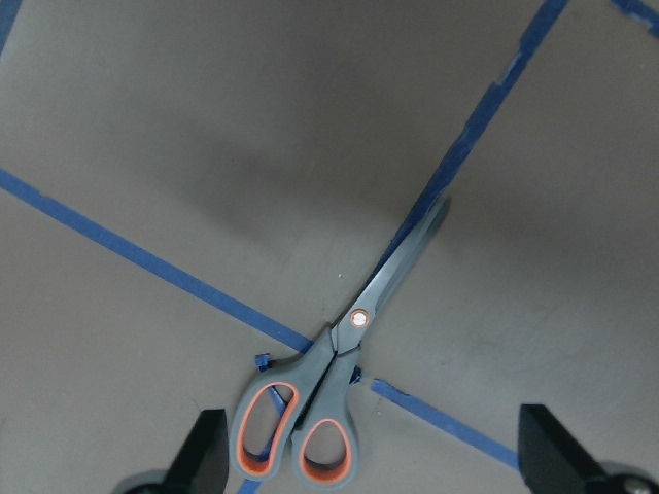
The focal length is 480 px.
> camera to point column 556, row 455 distance pls
In centimeters, please. Number only.
12.0
> Is the gap between the camera and point column 495, row 146 smaller than 60 cm? (Y/N)
Y
> What's the z-distance of point column 272, row 166 from the camera? In centimeters, please. Number only.
25.1
> Report the point-to-point distance between point column 495, row 146 and point column 556, row 455. In centimeters, please. Number only.
16.4
> How far does point column 235, row 468 lie from the point of view of this shot? In centimeters, please. Number only.
28.8
> What distance is point column 164, row 287 from the camera at? In centimeters, please. Number only.
26.7
